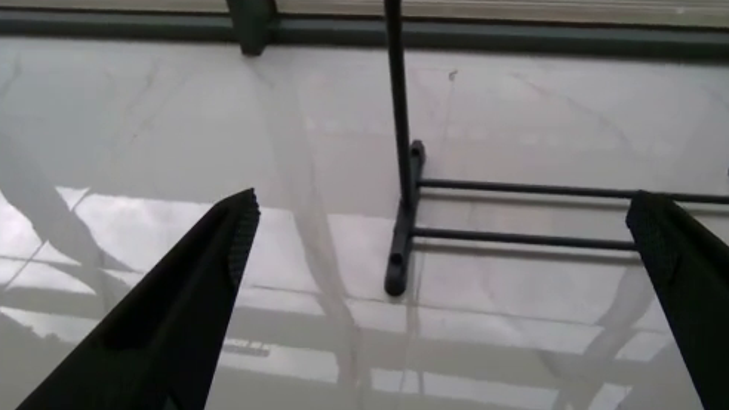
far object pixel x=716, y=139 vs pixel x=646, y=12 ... pixel x=646, y=12
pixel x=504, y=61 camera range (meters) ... 1.42
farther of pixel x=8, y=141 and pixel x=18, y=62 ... pixel x=18, y=62
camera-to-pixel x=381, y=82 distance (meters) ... 1.39
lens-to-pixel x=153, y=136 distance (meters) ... 1.30
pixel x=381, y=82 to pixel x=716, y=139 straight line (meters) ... 0.87
